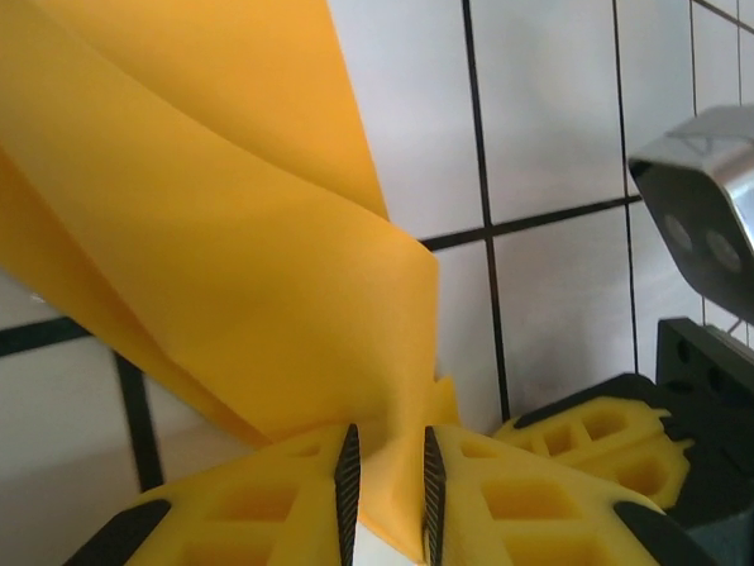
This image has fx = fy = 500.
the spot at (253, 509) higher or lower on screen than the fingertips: lower
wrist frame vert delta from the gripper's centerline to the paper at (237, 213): up: 5 centimetres
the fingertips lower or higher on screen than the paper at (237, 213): lower
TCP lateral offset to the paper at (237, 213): left: 2 centimetres
